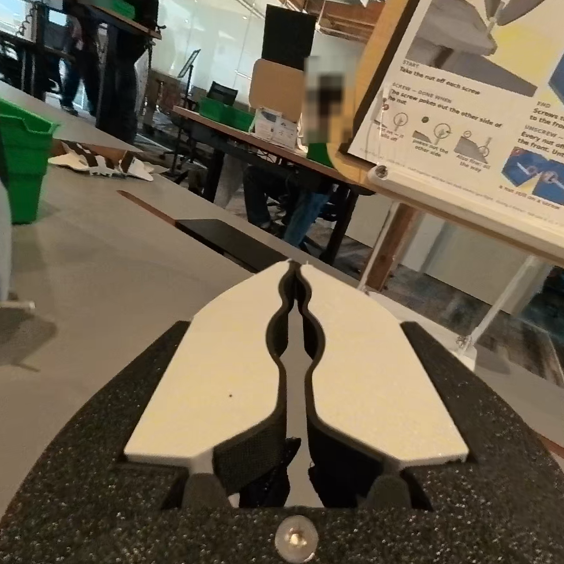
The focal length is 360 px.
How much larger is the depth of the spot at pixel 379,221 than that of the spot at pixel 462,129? 3.512 m
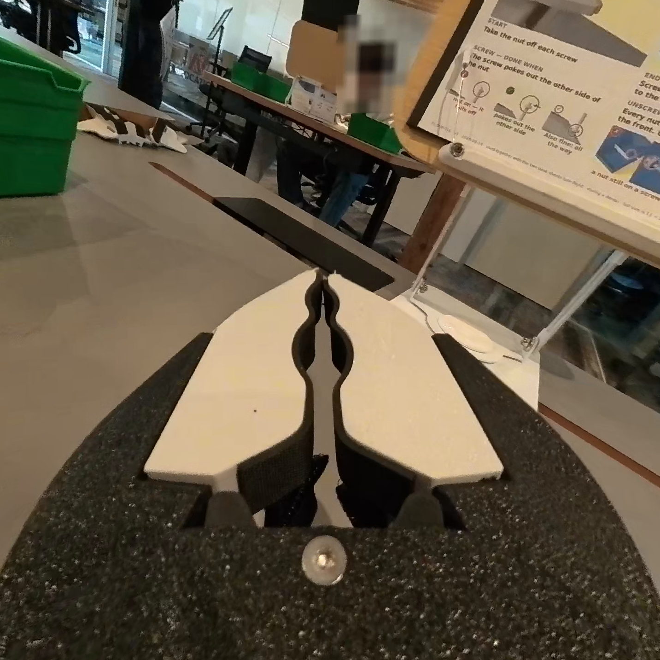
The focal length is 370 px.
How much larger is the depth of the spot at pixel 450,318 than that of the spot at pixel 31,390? 0.242 m
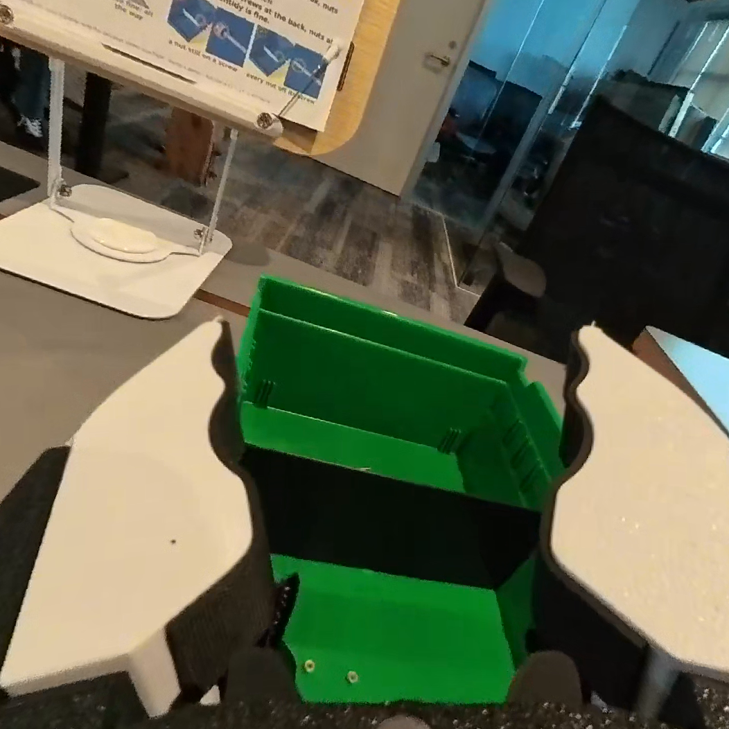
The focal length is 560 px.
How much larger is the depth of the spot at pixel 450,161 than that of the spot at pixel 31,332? 3.640 m
